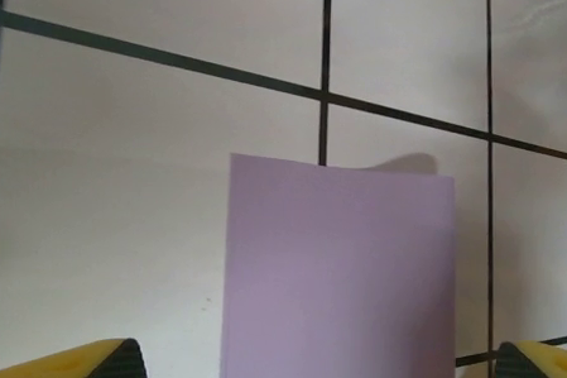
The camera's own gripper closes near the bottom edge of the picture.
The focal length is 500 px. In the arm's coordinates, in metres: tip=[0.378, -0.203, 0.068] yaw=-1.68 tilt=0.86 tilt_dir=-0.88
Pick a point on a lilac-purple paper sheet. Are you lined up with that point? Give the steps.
Lilac-purple paper sheet: at (337, 341)
Where the gripper would land if lowered vertically: (184, 322)
Offset right in the picture ~ 0.056 m
Offset up in the picture ~ -0.012 m
Picture right, in the arm's axes = (cos(yaw), sin(yaw)) = (cos(-1.68), sin(-1.68)) = (-0.109, -0.994)
Picture up, in the arm's axes = (-sin(yaw), cos(yaw)) = (0.994, -0.109)
Move = offset right * picture right + offset up * picture up = 0.056 * (-0.109, -0.994) + (-0.012) * (0.994, -0.109) = (-0.018, -0.054) m
Goal = tip + move = (0.378, -0.203) + (-0.018, -0.054) = (0.360, -0.257) m
Length of the move = sqrt((-0.018)**2 + (-0.054)**2) = 0.057 m
Lined up (within 0.02 m)? 0.057 >= 0.02, so no
